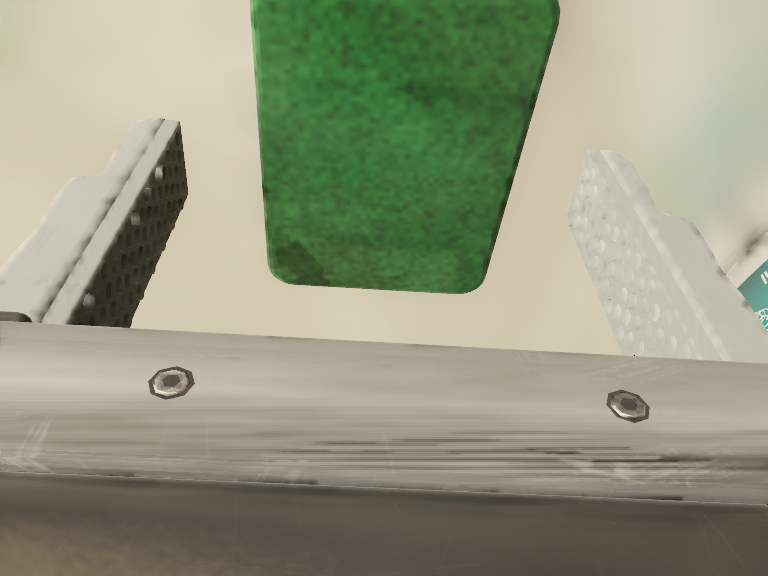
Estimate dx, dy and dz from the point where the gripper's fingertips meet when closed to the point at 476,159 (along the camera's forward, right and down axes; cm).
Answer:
(0.2, 2.3, -0.3)

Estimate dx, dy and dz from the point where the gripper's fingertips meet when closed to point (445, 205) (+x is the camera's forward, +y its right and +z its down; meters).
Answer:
(0.014, 0.016, 0.007)

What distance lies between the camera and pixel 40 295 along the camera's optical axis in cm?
9.9

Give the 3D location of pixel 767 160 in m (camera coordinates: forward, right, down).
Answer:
(0.203, 0.118, -0.039)

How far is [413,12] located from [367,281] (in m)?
0.08

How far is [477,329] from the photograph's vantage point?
266 mm

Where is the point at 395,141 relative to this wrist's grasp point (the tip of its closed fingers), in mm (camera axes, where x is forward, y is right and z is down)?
(-1, 3, -7)

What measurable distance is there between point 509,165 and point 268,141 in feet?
0.20

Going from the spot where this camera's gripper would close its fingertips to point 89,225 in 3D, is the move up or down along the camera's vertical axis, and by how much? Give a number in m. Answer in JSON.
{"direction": "down", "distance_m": 0.017}

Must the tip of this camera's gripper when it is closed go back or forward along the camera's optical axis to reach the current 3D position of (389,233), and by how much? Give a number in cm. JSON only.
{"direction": "forward", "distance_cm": 2.1}

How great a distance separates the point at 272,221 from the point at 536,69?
7.8cm

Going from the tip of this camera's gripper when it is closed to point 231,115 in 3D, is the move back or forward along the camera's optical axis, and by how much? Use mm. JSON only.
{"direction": "forward", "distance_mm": 31}

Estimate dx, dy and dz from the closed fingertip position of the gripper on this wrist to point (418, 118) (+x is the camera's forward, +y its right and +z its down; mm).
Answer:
(-6, 8, -11)

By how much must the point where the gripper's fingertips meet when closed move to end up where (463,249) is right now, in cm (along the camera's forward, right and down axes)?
(2.6, 2.3, 1.7)

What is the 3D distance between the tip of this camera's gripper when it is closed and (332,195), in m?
0.02

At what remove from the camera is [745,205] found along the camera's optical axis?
217mm

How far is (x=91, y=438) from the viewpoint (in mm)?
65

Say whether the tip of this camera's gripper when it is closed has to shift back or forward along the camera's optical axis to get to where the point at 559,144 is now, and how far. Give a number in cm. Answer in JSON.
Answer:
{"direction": "forward", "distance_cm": 3.8}

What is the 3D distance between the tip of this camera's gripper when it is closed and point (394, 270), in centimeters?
4.0

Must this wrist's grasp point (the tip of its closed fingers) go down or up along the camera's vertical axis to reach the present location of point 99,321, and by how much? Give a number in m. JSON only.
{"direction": "down", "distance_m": 0.034}
